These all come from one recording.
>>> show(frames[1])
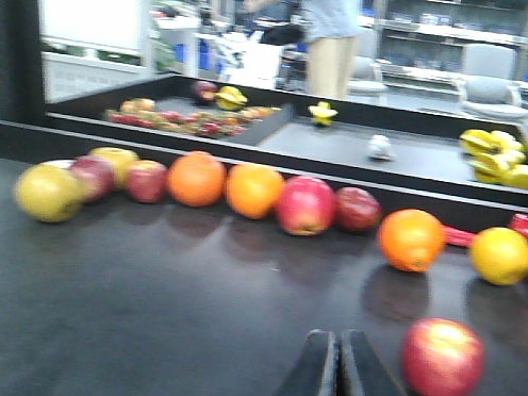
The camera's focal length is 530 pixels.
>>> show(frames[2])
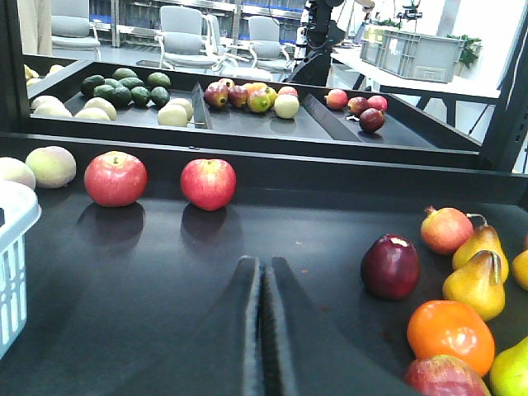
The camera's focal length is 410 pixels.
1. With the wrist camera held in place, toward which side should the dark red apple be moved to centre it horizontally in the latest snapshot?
left
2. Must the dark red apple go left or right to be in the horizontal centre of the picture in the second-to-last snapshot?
right
